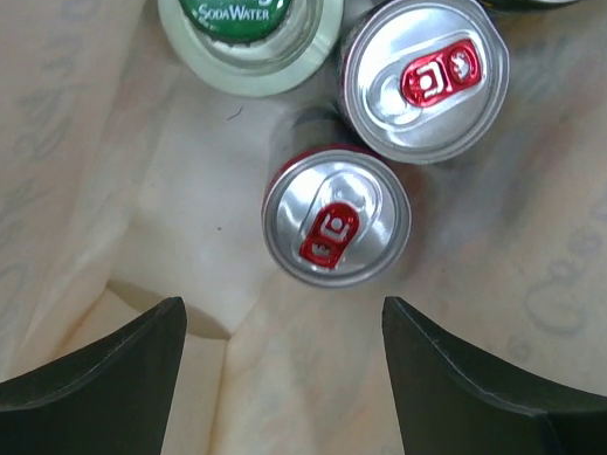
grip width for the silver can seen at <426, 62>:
5.1cm
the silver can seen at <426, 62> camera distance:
14.0cm
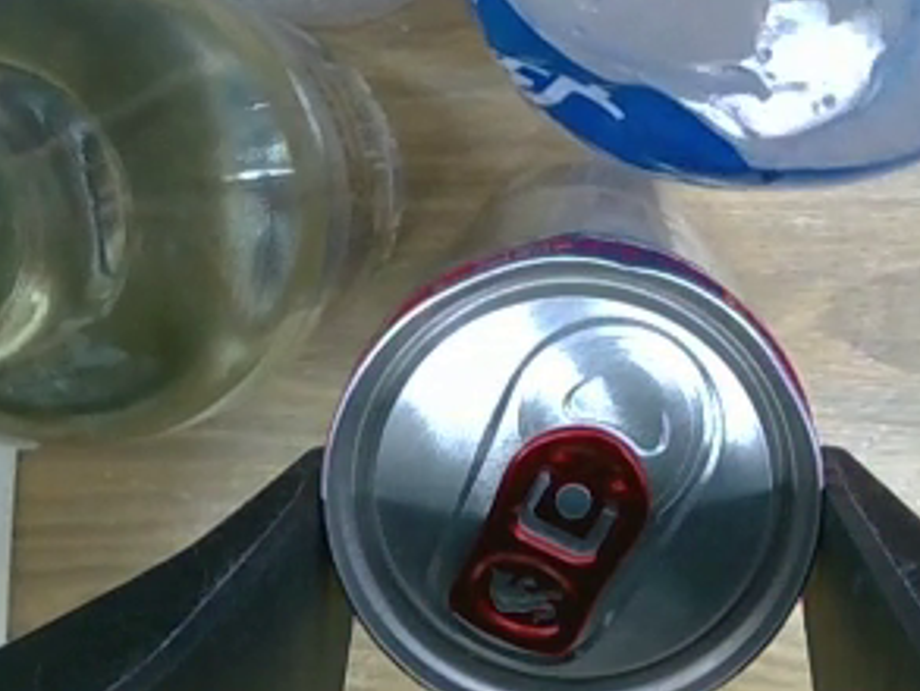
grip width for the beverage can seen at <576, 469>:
5.1cm
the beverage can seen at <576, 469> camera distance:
12.5cm
